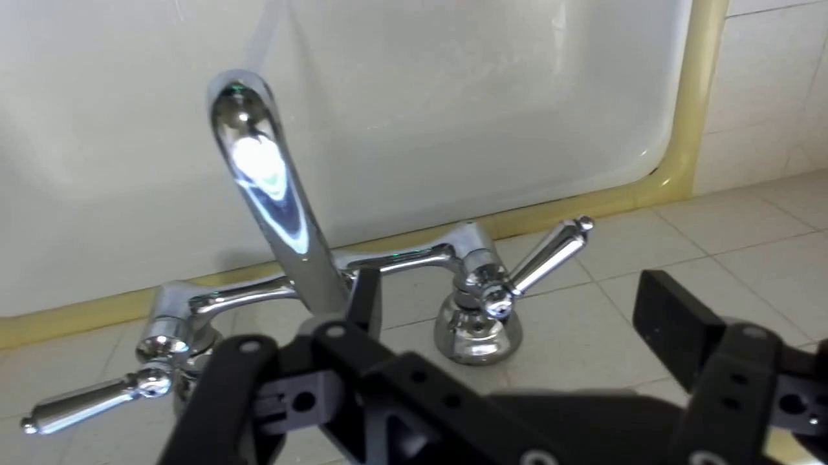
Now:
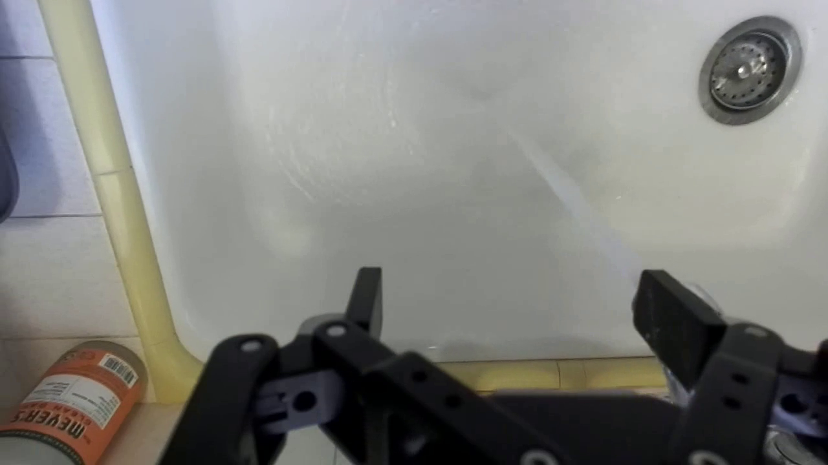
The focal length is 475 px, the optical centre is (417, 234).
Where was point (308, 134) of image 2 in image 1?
[57, 77]
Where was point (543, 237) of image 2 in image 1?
[332, 139]
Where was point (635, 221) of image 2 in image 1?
[421, 107]
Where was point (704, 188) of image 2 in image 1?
[477, 62]
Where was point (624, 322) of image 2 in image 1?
[394, 203]
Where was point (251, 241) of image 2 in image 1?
[33, 196]
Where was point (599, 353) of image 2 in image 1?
[370, 235]
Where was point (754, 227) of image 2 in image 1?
[536, 91]
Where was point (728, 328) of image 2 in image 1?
on the gripper
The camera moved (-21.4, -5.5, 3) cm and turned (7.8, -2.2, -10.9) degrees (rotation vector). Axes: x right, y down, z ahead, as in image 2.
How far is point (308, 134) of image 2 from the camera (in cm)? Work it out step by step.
Same point in image 1: (57, 77)
Lens distortion: small
Corrected for the turn = (57, 77) rotated by (-7.8, 2.2, 10.9) degrees = (127, 90)
Parallax in x = 127 - 308 = -181 px
Pixels from centre = 127 - 417 = -290 px
Depth = (focal length · move right - pixels from centre · move ahead) / parallax = (475 · (-21.4) - (-290) · 3) / (-181) = (-10165 - (-870)) / (-181) = -9295 / (-181) = 51.4 cm
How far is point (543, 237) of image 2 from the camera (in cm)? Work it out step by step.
Same point in image 1: (332, 139)
Lens distortion: small
Corrected for the turn = (332, 139) rotated by (-7.8, 2.2, 10.9) degrees = (365, 193)
Parallax in x = 365 - 543 = -178 px
Pixels from centre = 365 - 417 = -52 px
Depth = (focal length · move right - pixels from centre · move ahead) / parallax = (475 · (-21.4) - (-52) · 3) / (-178) = (-10165 - (-156)) / (-178) = -10009 / (-178) = 56.2 cm
